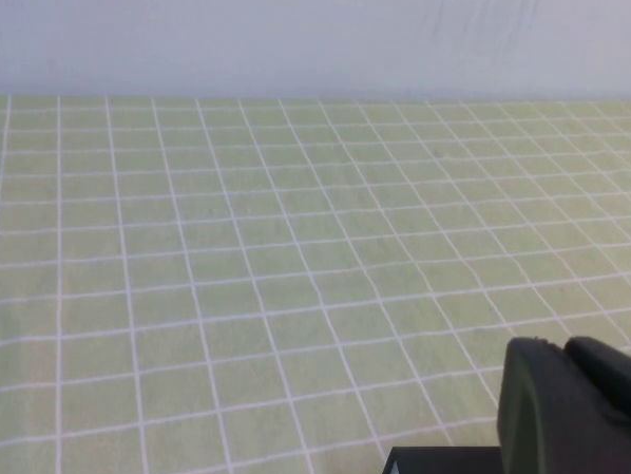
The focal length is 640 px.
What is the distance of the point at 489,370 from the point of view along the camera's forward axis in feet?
1.544

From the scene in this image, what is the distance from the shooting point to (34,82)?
688 mm

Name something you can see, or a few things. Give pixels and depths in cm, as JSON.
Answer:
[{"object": "case", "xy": [438, 473], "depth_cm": 34.7}]

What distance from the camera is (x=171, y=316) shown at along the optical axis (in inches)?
18.52

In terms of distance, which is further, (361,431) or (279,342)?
(279,342)

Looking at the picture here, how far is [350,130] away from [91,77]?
0.288 metres

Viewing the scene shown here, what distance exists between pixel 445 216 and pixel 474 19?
28.3 centimetres

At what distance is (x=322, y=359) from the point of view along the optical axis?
457 mm

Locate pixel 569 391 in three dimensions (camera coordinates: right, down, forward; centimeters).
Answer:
(3.6, 2.2, 9.1)

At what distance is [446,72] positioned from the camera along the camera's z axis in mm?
802

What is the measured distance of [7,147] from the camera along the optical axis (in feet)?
1.999

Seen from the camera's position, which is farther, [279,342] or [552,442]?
[279,342]

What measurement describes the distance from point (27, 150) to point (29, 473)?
347 mm

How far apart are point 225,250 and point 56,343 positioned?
0.154 metres

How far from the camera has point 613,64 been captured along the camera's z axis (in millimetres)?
851

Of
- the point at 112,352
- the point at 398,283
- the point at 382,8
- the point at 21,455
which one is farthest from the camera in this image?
the point at 382,8

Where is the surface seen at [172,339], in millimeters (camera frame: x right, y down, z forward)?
(-102, 73, 454)

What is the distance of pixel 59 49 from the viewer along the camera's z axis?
0.669 m
